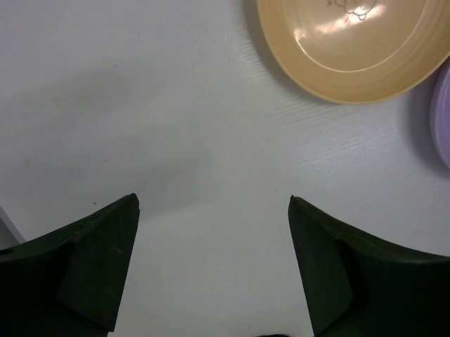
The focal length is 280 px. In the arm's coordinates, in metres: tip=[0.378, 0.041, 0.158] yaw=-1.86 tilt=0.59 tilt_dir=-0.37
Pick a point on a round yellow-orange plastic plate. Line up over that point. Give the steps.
Round yellow-orange plastic plate: pixel (355, 52)
Spot straight below the gripper: (213, 148)
Gap right in the picture ≈ 0.139 m
Gap up in the picture ≈ 0.095 m
Picture right, in the arm's axes = (cos(yaw), sin(yaw)) = (cos(-1.86), sin(-1.86)) = (-0.285, -0.958)
Picture up, in the arm's axes = (-sin(yaw), cos(yaw)) = (0.958, -0.285)
Move = gap right * picture right + gap up * picture up = 0.139 * (-0.285, -0.958) + 0.095 * (0.958, -0.285) = (0.051, -0.160) m
Goal = tip + move = (0.378, 0.041) + (0.051, -0.160) = (0.429, -0.119) m
Distance to move = sqrt(0.051^2 + (-0.160)^2) = 0.168 m
Lined up before the move (within 0.02 m)? 0.168 >= 0.02, so no
